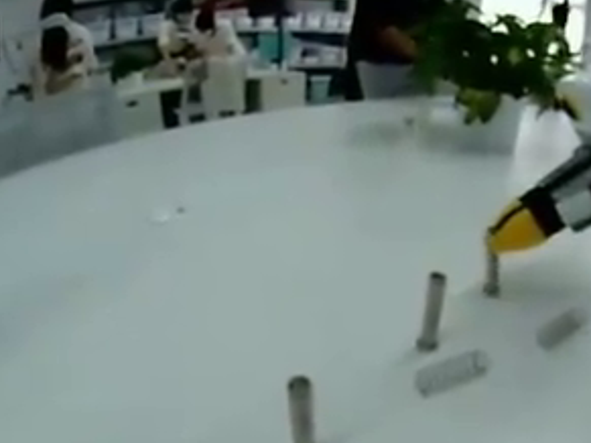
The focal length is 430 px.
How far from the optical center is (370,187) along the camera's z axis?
610mm

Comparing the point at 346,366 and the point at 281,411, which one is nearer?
the point at 281,411

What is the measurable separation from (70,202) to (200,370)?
49.9 cm

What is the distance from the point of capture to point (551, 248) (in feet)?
1.374

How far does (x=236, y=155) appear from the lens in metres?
0.807

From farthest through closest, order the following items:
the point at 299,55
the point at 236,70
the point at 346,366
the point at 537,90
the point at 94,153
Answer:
the point at 299,55 > the point at 236,70 > the point at 94,153 > the point at 537,90 > the point at 346,366

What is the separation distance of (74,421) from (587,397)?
1.135 ft

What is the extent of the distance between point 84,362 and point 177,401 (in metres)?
0.095

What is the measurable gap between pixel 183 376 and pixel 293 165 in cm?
49.8

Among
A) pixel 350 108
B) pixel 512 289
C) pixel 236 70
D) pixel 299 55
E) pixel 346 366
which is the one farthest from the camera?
pixel 299 55

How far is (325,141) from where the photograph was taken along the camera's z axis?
2.945ft

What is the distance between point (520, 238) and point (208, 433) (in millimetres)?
265

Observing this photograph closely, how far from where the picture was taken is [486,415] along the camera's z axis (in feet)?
0.726

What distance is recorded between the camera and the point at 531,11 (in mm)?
3718

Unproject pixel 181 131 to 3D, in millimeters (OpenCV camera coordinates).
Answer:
(-307, -243, 1107)

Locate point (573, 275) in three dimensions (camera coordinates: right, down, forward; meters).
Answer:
(0.278, 0.048, 0.364)

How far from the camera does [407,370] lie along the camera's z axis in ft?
0.874

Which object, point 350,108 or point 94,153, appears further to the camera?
point 350,108

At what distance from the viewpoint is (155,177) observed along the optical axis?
720 mm

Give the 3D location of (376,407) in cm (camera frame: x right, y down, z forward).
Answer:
(4.7, 11.2, 23.9)

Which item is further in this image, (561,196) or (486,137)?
(486,137)

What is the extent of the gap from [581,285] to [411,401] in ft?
0.781

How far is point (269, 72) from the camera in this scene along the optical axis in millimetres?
3179
